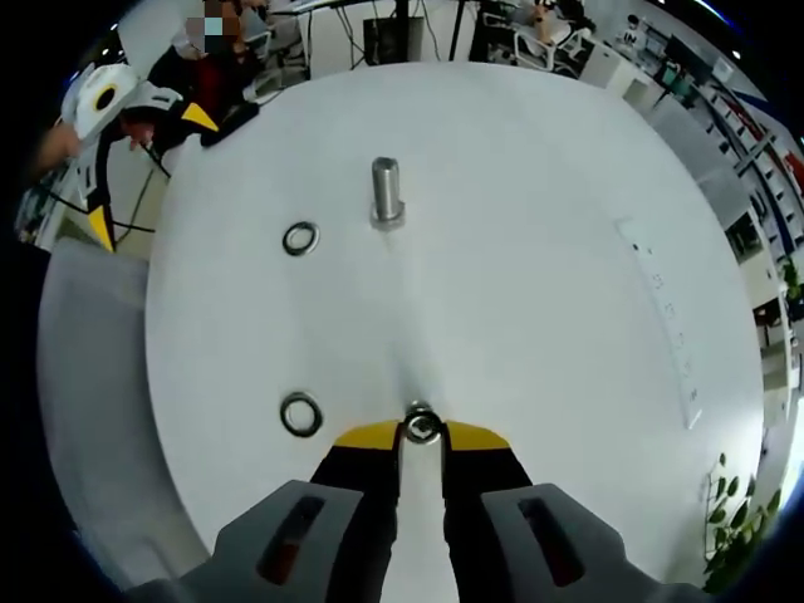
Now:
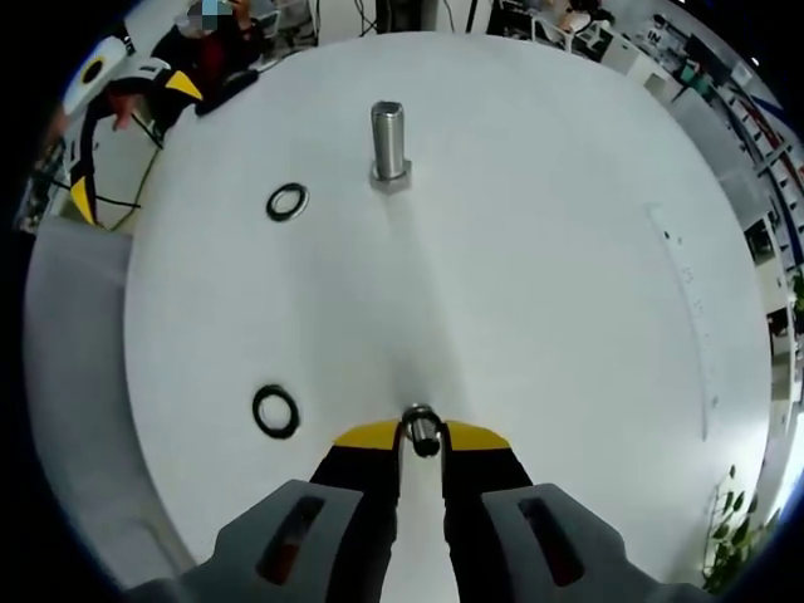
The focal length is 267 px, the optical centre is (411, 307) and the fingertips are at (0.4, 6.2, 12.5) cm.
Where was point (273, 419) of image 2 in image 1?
[299, 421]
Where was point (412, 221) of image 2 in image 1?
[407, 253]
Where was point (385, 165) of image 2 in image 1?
[383, 208]
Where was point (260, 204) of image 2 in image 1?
[276, 240]
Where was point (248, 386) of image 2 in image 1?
[275, 395]
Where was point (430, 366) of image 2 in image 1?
[426, 373]
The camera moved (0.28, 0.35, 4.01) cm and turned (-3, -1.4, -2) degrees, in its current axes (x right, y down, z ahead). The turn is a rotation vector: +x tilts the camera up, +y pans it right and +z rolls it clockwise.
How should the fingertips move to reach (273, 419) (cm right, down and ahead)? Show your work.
In image 1: (299, 421)
Lens distortion: too large to triangulate
Depth by eye: about 14.0 cm
Right of the camera: about -8.6 cm
Down from the camera: about 6.9 cm
Offset = (right, down, depth) - fingertips = (-8.6, 6.9, 14.0) - (0.4, 6.2, 12.5) = (-9.0, 0.7, 1.5) cm
If I closed now, would that point be between the fingertips? no
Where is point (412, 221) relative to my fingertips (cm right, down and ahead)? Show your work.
In image 1: (407, 253)
Lens distortion: too large to triangulate
Depth by eye: about 17.4 cm
Right of the camera: about 0.1 cm
Down from the camera: about -5.8 cm
Offset = (right, down, depth) - fingertips = (0.1, -5.8, 17.4) - (0.4, 6.2, 12.5) = (-0.3, -12.0, 4.9) cm
If I closed now, would that point be between the fingertips? no
